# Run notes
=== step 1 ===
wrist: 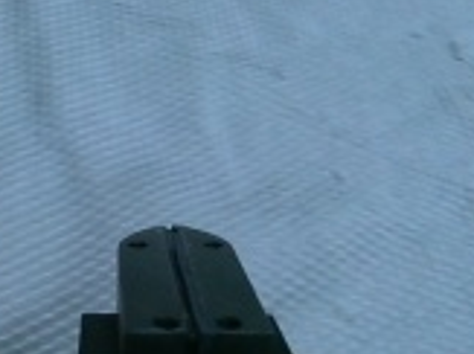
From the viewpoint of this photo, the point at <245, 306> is 8.5 centimetres away.
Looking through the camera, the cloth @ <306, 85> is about 19.2 centimetres away.
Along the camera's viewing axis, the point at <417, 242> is 16.8 centimetres out.
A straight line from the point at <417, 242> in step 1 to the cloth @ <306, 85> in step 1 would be 5.5 centimetres long.
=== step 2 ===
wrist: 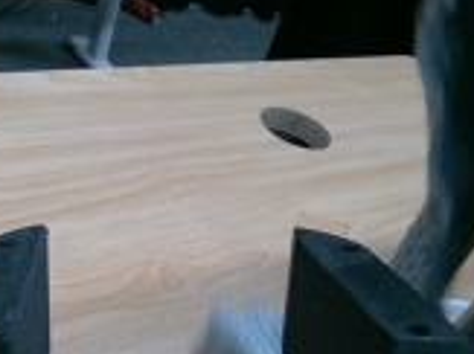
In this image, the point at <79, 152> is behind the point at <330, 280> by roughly 24.0 centimetres.
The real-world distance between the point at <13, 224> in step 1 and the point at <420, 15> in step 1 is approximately 15.3 centimetres.
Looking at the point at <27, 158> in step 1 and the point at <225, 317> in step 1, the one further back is the point at <27, 158> in step 1.
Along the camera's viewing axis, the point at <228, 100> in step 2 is 44.3 centimetres out.
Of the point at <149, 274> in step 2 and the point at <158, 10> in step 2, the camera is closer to the point at <149, 274> in step 2.
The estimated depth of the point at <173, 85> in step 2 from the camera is 43.1 centimetres.
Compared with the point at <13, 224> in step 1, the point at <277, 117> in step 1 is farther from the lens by 4.3 centimetres.
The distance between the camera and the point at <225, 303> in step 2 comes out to 27.9 centimetres.
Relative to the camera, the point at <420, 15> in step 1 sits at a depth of 22.7 centimetres.
